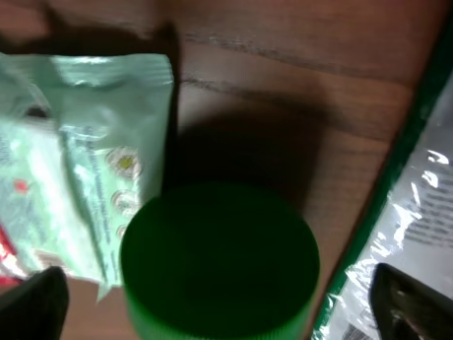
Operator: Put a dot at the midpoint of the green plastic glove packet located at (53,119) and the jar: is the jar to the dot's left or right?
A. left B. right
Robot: B
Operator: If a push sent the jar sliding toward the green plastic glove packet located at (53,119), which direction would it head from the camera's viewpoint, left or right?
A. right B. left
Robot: B
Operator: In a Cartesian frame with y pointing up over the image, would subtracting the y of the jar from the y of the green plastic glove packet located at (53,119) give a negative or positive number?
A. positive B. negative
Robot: A
